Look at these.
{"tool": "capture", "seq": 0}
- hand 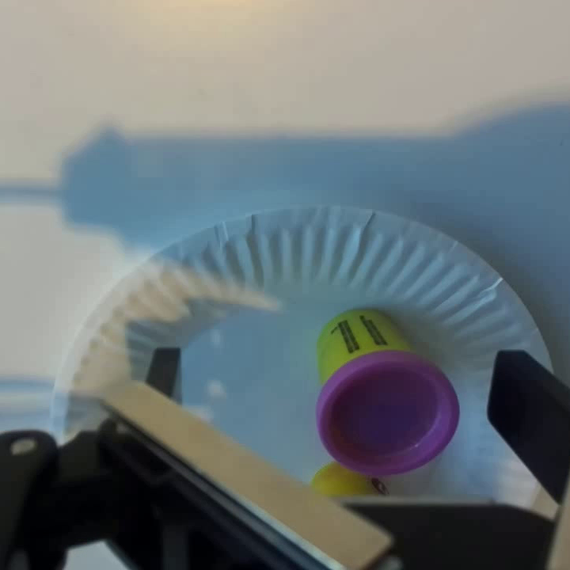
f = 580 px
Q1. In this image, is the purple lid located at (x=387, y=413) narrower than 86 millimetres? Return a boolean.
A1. true

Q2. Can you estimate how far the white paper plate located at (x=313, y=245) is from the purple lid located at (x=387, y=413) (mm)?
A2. 69

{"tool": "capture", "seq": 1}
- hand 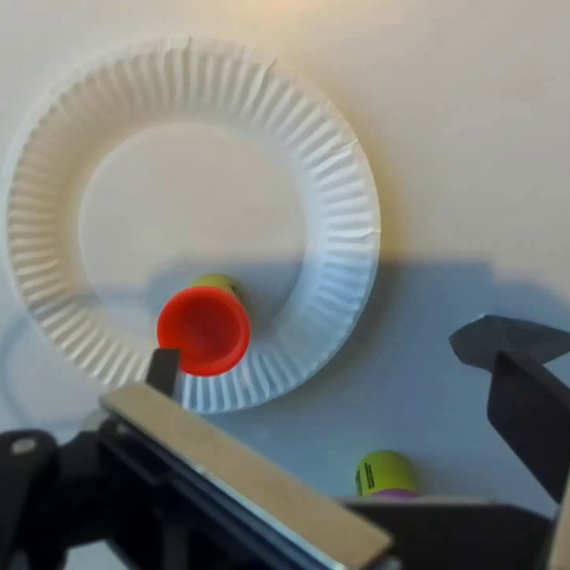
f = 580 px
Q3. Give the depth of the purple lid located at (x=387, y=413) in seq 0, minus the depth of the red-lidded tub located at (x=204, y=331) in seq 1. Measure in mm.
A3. -105

